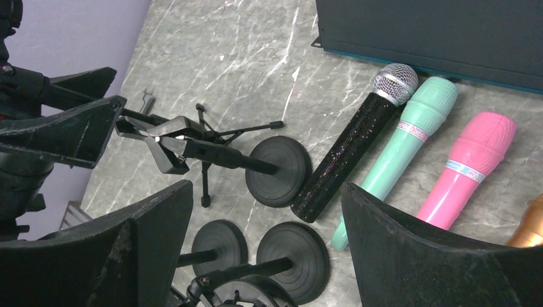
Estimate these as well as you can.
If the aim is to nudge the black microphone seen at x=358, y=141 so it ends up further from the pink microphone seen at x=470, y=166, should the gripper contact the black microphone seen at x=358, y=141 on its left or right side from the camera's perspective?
right
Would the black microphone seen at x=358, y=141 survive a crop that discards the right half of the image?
no
